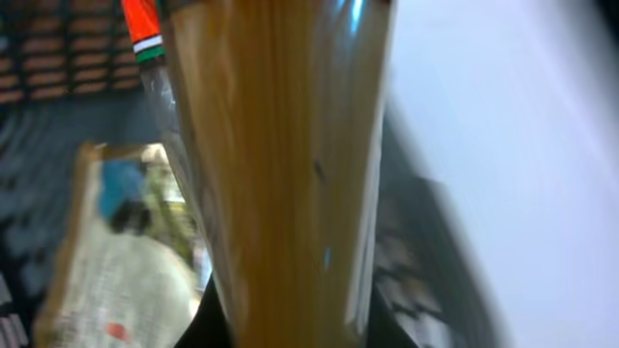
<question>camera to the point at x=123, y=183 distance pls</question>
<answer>The point at x=123, y=183 sits about 30.2 cm away.</answer>
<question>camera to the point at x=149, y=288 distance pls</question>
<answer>The point at x=149, y=288 sits about 28.2 cm away.</answer>
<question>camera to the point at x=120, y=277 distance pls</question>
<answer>The point at x=120, y=277 sits about 27.8 cm away.</answer>
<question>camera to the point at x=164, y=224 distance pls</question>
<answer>The point at x=164, y=224 sits about 29.9 cm away.</answer>
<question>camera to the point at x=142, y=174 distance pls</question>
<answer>The point at x=142, y=174 sits about 30.8 cm away.</answer>
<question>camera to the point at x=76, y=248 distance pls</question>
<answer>The point at x=76, y=248 sits about 27.3 cm away.</answer>
